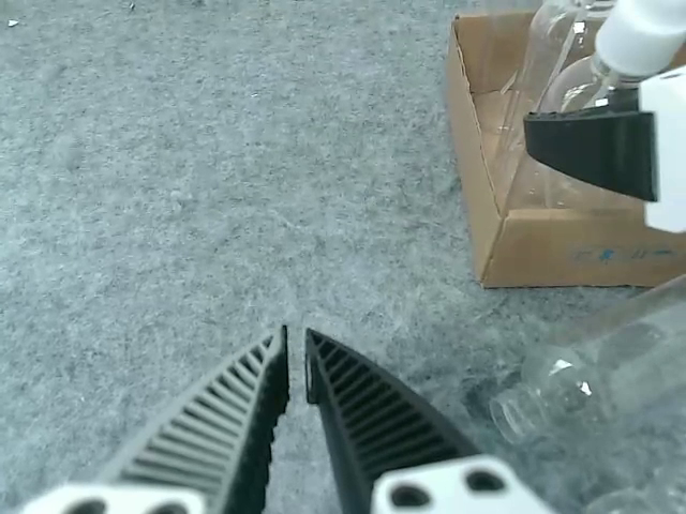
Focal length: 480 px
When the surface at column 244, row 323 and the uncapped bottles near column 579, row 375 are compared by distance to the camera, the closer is the uncapped bottles near column 579, row 375.
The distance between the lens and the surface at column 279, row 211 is 27.1 centimeters.
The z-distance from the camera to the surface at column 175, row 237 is 26.6 centimeters.
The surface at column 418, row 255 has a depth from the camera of 24.9 centimeters.
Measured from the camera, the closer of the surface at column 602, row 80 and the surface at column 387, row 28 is the surface at column 602, row 80.
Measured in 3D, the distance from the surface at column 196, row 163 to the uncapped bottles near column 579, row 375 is 23.5 centimeters.
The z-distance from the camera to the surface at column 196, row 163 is 29.5 centimeters.
